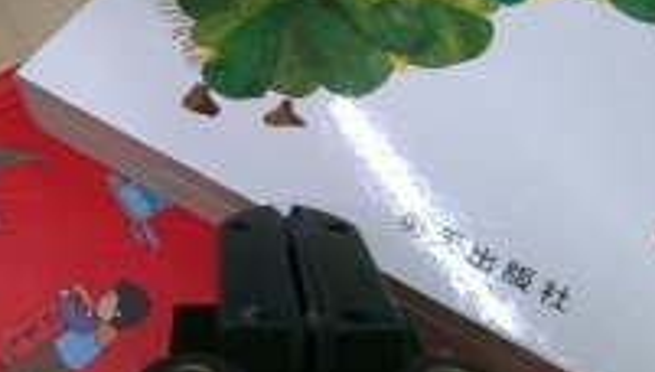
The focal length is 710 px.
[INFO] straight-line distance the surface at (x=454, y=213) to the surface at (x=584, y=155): 24 millimeters
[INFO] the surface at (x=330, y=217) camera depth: 91 millimeters
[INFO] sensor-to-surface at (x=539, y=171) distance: 115 millimeters
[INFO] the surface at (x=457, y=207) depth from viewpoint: 110 millimeters
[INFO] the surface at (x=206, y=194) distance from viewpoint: 116 millimeters
